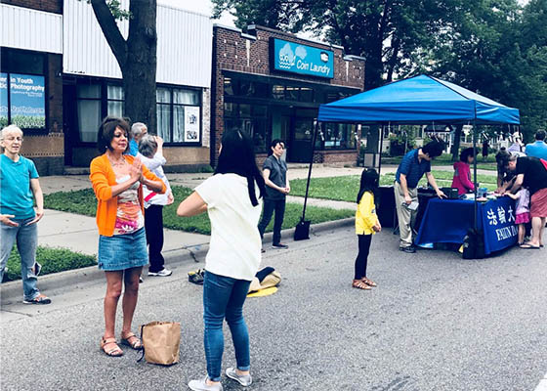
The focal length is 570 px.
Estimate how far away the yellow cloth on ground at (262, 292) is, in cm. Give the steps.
Endpoints: (247, 296), (277, 289)
True span ≈ 37.3 cm
Apparent span = √((277 - 247)² + (296 - 289)²) = 31 px
Depth = focal length × true span / apparent span = 570 × 37.3 / 31 = 685.8 cm
